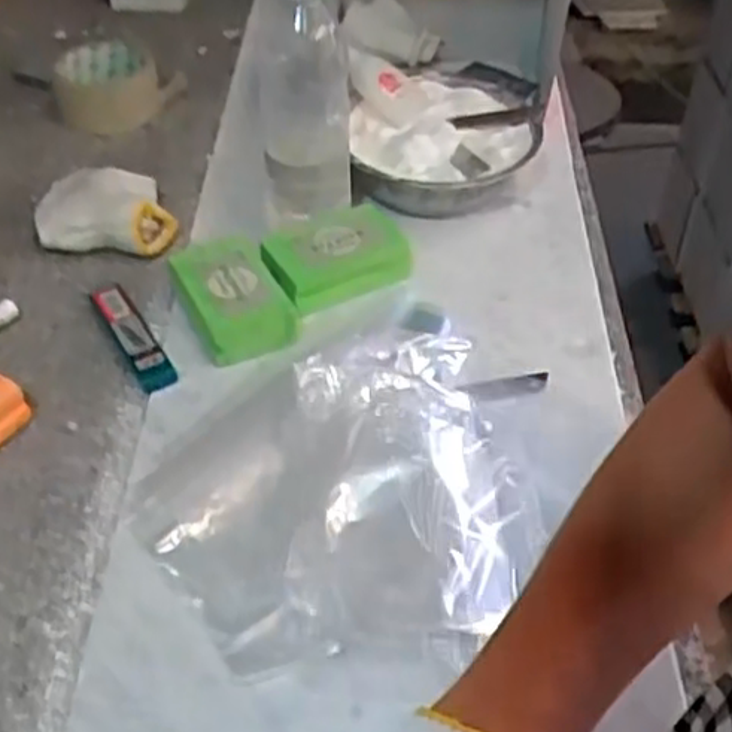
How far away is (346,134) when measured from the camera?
2.491 ft

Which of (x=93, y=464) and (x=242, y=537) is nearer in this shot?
(x=242, y=537)

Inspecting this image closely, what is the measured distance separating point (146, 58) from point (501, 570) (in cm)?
64.4

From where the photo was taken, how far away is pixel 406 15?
0.913 m

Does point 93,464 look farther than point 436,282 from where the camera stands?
No

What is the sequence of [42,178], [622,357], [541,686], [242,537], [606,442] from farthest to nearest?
[42,178]
[622,357]
[606,442]
[242,537]
[541,686]

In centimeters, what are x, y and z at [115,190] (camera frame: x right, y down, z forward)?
(-19.6, -13.8, 78.6)

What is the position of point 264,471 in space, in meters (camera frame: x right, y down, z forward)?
(-0.058, 0.061, 0.570)

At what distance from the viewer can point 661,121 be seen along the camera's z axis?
8.493 feet

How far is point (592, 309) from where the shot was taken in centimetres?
70.0

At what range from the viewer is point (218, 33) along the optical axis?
1058 millimetres

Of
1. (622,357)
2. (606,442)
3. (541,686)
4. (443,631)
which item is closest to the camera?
(541,686)

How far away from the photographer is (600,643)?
0.372 m

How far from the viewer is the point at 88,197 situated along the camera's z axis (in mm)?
761

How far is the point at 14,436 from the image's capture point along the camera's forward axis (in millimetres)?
631

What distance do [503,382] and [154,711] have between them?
0.298 meters

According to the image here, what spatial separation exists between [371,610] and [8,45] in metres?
0.799

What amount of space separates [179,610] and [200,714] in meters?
0.059

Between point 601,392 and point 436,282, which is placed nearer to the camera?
point 601,392

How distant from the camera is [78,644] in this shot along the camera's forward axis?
20.46 inches

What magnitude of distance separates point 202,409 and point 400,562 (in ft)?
0.629

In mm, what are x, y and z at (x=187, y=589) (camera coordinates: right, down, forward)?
(-95, 119, 524)

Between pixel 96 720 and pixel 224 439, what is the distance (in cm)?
18.2
